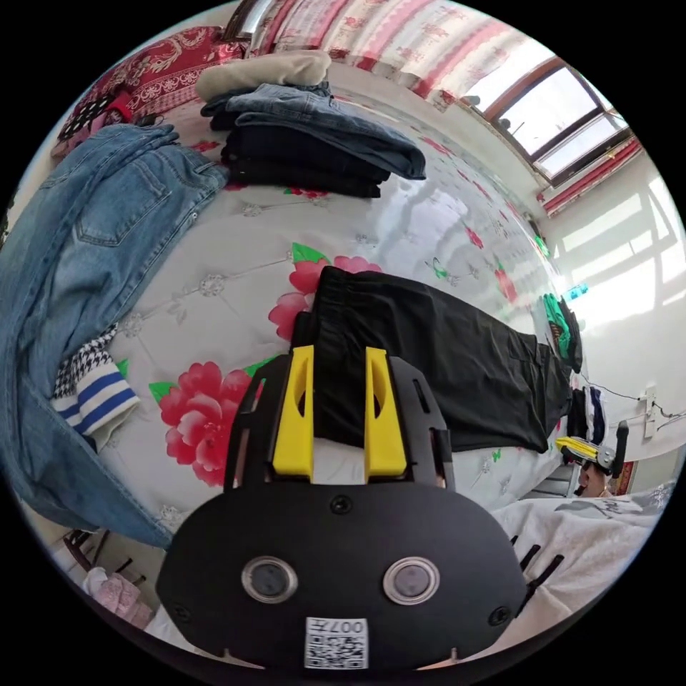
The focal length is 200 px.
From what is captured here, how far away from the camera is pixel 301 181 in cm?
27.9

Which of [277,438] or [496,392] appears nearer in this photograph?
[277,438]

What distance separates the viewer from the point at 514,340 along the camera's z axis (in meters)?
0.397

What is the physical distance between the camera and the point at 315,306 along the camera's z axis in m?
0.237

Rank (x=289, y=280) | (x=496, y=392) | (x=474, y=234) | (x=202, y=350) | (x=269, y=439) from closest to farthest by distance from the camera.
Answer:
(x=269, y=439)
(x=202, y=350)
(x=289, y=280)
(x=496, y=392)
(x=474, y=234)

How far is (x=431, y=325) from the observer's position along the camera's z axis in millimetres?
284

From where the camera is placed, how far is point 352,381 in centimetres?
22.7

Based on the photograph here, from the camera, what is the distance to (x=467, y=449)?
0.267m

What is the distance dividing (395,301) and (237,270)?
21.5 cm

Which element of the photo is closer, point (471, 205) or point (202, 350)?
point (202, 350)

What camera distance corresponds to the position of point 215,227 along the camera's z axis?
22.4 cm

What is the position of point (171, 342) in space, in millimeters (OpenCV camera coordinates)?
(-198, -7, 177)

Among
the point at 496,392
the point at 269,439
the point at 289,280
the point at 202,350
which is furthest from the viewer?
the point at 496,392

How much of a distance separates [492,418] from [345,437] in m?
0.294

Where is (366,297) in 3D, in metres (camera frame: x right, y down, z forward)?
(0.028, -0.068, 0.260)

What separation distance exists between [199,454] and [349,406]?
6.89 inches

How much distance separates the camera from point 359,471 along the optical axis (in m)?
0.213

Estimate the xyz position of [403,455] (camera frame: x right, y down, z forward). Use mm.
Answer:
(21, 38, 64)

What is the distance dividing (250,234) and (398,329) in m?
0.248

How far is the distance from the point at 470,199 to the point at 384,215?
0.615m

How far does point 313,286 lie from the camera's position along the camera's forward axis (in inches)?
9.85

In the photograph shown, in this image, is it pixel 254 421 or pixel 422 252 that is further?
pixel 422 252

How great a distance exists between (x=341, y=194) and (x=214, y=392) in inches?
15.33
